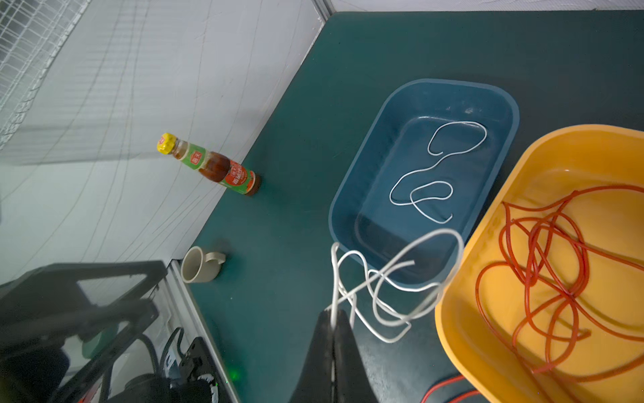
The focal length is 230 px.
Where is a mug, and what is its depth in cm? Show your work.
Location: (200, 267)
Edges: (181, 262), (219, 272)
Apparent size = sqrt((219 - 181)^2 + (272 - 262)^2) = 39 px
Real size ≈ 8.0 cm
Depth = focal length * real size / apparent size = 230 * 8.0 / 39 = 47.2 cm
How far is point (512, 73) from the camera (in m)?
0.33
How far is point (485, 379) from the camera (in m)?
0.20
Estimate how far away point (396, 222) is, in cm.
33.4
